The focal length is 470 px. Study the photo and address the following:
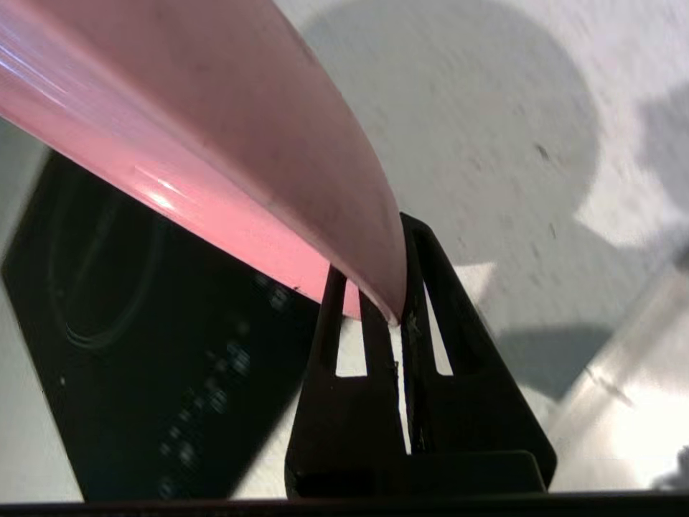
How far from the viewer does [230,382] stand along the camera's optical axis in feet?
0.879

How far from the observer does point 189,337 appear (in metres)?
0.298

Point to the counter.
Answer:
[528,143]

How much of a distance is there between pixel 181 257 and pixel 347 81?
15.9 cm

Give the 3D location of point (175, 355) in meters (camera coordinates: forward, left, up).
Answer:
(0.305, 0.111, -0.064)

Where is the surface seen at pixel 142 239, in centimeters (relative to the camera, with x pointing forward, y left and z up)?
(35.0, 15.3, 1.4)

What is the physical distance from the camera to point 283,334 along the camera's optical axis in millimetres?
247

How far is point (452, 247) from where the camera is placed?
205 mm

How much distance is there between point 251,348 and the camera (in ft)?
0.854

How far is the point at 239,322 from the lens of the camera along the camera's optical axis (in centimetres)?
26.9

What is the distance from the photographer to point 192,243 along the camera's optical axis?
0.309 meters

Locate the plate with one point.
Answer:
(184, 122)

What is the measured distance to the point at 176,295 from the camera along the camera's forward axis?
0.313 metres
